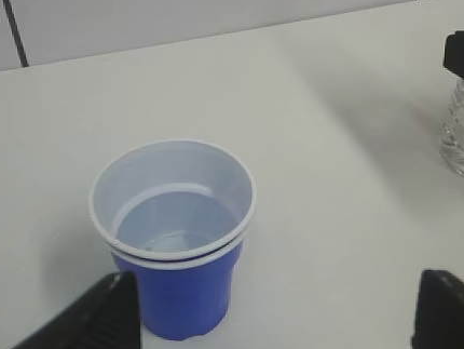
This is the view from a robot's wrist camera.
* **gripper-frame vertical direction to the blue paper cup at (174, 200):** down
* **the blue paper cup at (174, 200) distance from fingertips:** 176 millimetres
